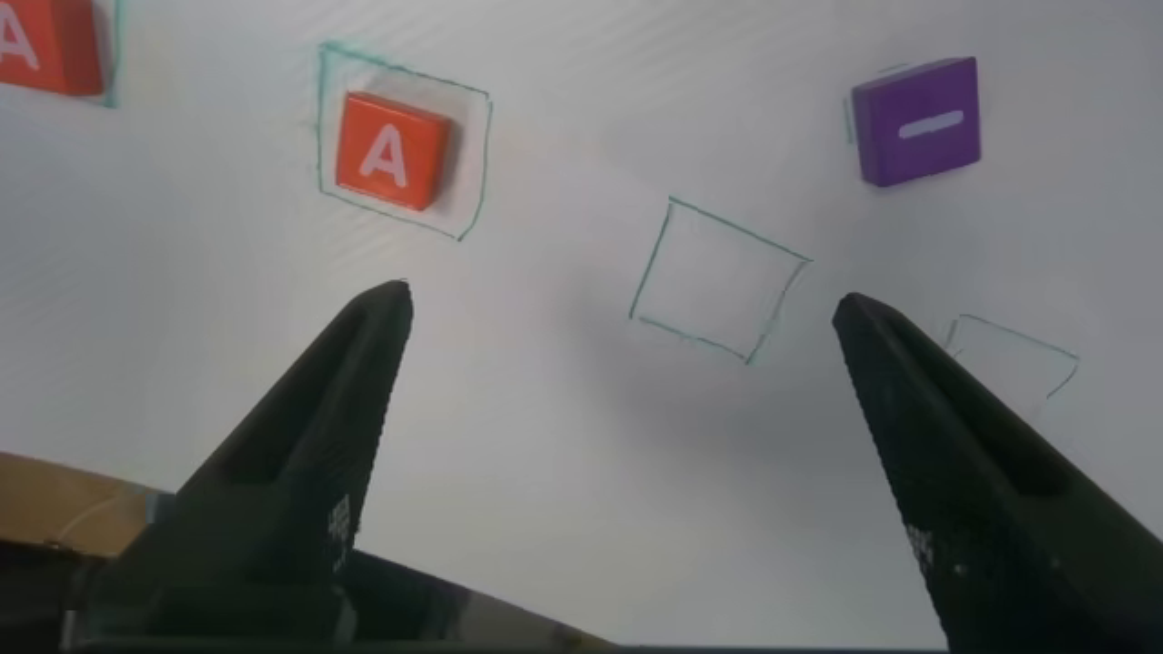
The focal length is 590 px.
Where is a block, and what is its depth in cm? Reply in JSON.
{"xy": [914, 108], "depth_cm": 16.7}
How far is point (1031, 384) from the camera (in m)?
0.22
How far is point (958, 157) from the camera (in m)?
0.17
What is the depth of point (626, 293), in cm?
21.3
